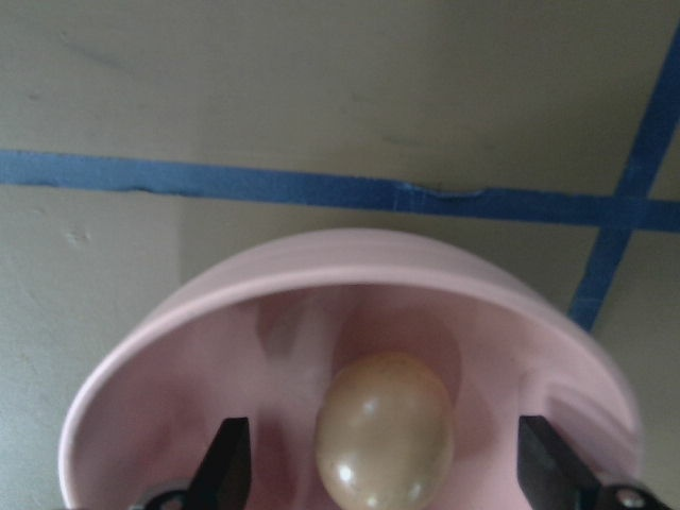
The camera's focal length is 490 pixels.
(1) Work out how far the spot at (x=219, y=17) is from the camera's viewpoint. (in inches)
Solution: Somewhere near 4.5 in.
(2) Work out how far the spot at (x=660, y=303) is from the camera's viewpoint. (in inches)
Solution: Somewhere near 6.1 in.
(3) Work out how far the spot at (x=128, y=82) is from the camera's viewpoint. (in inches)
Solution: Somewhere near 4.8 in.
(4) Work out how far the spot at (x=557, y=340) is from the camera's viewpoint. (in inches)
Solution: Somewhere near 4.0 in.
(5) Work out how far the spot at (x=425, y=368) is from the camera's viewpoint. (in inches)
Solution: Somewhere near 5.9 in.
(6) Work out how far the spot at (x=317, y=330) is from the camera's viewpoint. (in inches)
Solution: Somewhere near 6.0 in.
